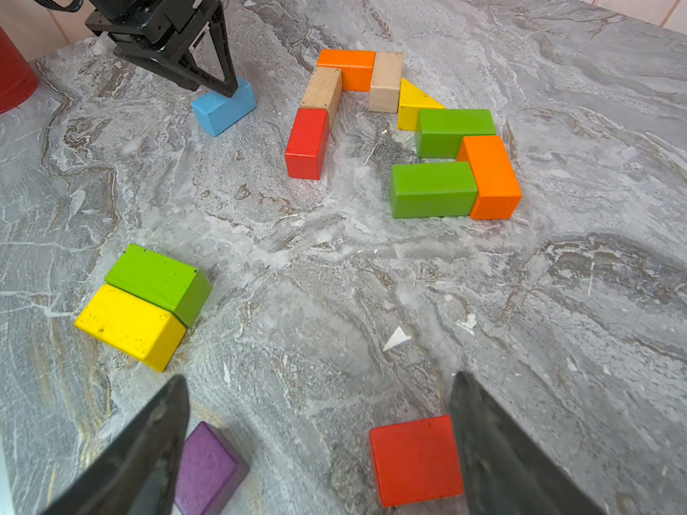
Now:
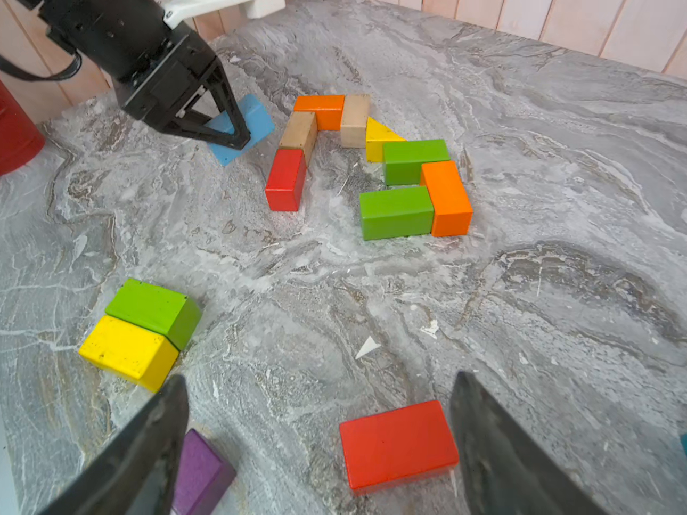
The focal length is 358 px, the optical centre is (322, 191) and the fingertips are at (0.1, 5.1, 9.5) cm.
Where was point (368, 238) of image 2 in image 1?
[398, 216]
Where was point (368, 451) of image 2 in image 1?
[402, 464]
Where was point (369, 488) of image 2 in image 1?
[401, 504]
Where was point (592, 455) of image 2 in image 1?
[649, 480]
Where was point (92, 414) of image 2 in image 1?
[91, 390]
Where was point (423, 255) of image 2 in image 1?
[460, 240]
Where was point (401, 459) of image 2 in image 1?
[438, 476]
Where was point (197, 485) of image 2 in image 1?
[208, 488]
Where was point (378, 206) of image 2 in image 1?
[414, 182]
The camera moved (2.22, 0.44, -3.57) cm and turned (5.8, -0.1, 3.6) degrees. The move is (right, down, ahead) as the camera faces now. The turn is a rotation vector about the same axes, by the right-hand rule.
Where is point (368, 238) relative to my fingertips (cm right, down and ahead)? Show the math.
Same point in image 1: (398, 216)
Lens distortion: small
Without the rotation = (398, 216) rotated by (-5.8, 0.1, -3.6) degrees = (402, 248)
Disparity in x = 402 - 368 = 34 px
Pixels from centre = 402 - 322 = 80 px
Depth = (focal length * move right - pixels from centre * move ahead) / disparity = (358 * 2.22 - 80 * (-3.57)) / 34 = (794.76 - (-285.6)) / 34 = 1080.36 / 34 = 31.8 cm
Right of the camera ~ 4.1 cm
Down from the camera ~ 4.0 cm
From the fingertips = (right, down, depth) - fingertips = (4.1, 4.0, 31.8) - (0.1, 5.1, 9.5) = (4.0, -1.1, 22.3) cm
If I closed now, would that point be between the fingertips? no
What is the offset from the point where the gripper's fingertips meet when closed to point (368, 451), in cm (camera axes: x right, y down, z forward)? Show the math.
Same point in image 1: (402, 464)
Lens distortion: small
Without the rotation = (402, 464) rotated by (-5.8, 0.1, -3.6) degrees = (429, 520)
Disparity in y = 520 - 451 = 69 px
Pixels from centre = 520 - 191 = 329 px
Depth = (focal length * move down - pixels from centre * move ahead) / disparity = (358 * 0.44 - 329 * (-3.57)) / 69 = (157.52 - (-1174.53)) / 69 = 1332.05 / 69 = 19.3 cm
Right of the camera ~ 2.5 cm
Down from the camera ~ 13.2 cm
From the fingertips = (right, down, depth) - fingertips = (2.5, 13.2, 19.3) - (0.1, 5.1, 9.5) = (2.4, 8.1, 9.8) cm
If I closed now, would that point be between the fingertips? no
